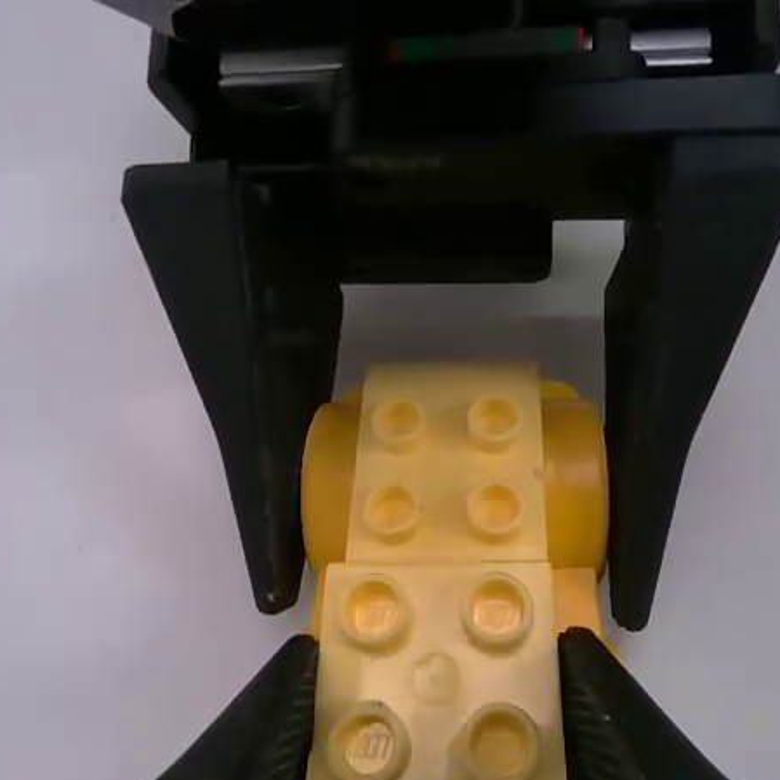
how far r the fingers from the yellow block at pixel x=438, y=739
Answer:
0.9 centimeters
